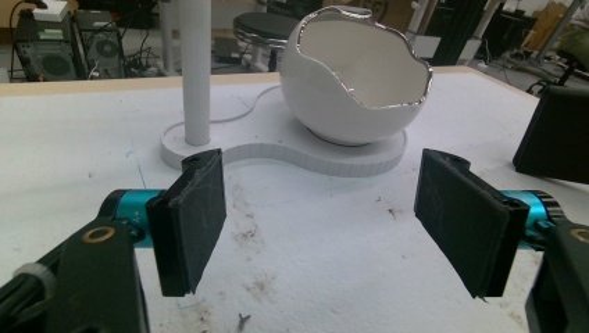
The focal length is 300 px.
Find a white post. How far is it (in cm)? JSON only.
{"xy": [195, 133], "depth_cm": 24.3}
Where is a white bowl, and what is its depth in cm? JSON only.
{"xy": [356, 78], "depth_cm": 33.1}
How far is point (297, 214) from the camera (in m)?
0.226
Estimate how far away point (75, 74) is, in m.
1.166
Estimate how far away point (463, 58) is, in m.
2.334
